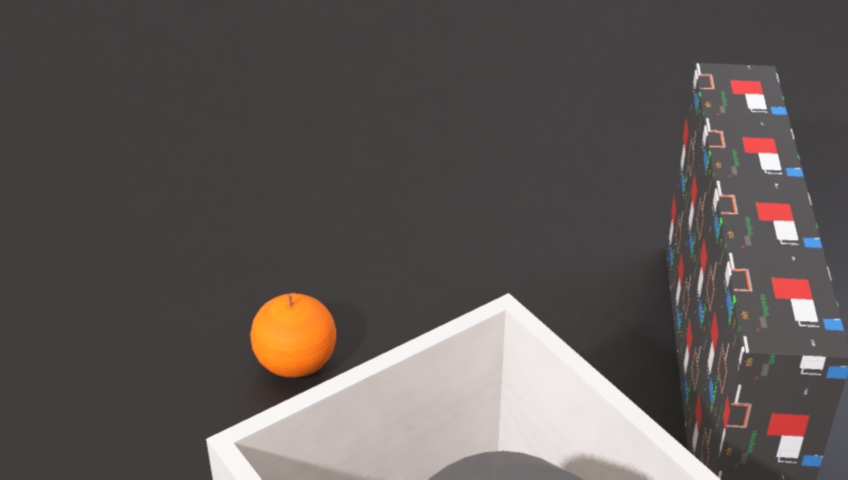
Q: What's the distance from my viewpoint to the spot at x=831, y=149?
A: Roughly 115.5 centimetres
Q: Answer this for the image: the spot at x=106, y=165 closer to the camera than the spot at x=492, y=304? Write 1 for yes and 0 for no.
A: 0
Q: depth of the spot at x=355, y=477
A: Roughly 73.2 centimetres
Q: what depth is the spot at x=326, y=339 at
A: Roughly 90.3 centimetres
Q: Find the distance between the spot at x=831, y=149 and the spot at x=106, y=165.
A: Roughly 66.4 centimetres
